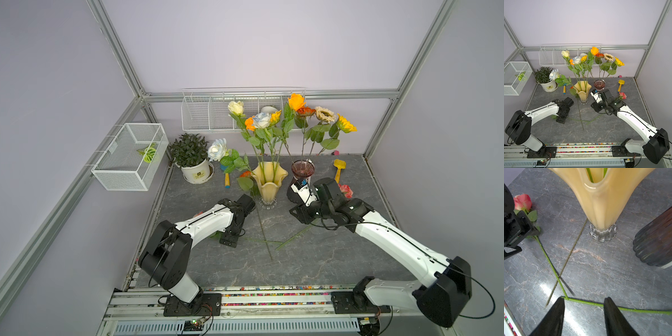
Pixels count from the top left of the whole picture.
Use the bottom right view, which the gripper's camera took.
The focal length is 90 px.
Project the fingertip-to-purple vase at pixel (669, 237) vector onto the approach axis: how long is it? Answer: 9 centimeters
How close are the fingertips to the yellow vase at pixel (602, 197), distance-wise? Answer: 12 centimeters
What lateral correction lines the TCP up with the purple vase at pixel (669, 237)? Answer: 15 centimeters to the right
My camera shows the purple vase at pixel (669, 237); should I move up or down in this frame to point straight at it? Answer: up
